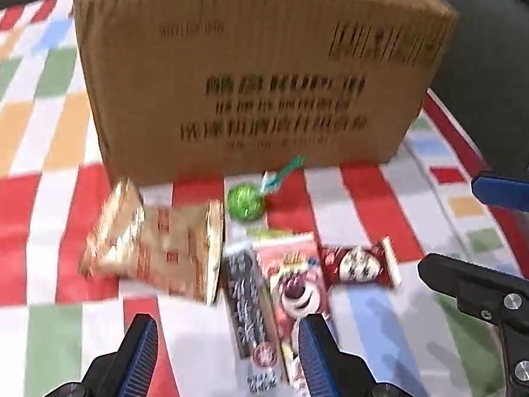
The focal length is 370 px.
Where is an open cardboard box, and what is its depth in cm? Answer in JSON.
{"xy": [257, 60], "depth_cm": 19.1}
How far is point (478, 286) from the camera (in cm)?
11.5
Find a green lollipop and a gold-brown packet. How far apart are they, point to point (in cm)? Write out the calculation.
Green lollipop: at (248, 200), depth ≈ 24.1 cm
Gold-brown packet: at (160, 247), depth ≈ 20.5 cm
Difference in the image plane ≈ 5.8 cm
Depth difference = 24.1 − 20.5 = 3.6 cm
Straight-line distance = √(difference in the image plane² + depth difference²) = √(5.8² + 3.6²) = 6.8 cm
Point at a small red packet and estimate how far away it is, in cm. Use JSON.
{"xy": [359, 266], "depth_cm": 22.0}
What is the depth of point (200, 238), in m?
0.225
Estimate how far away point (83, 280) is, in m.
0.223
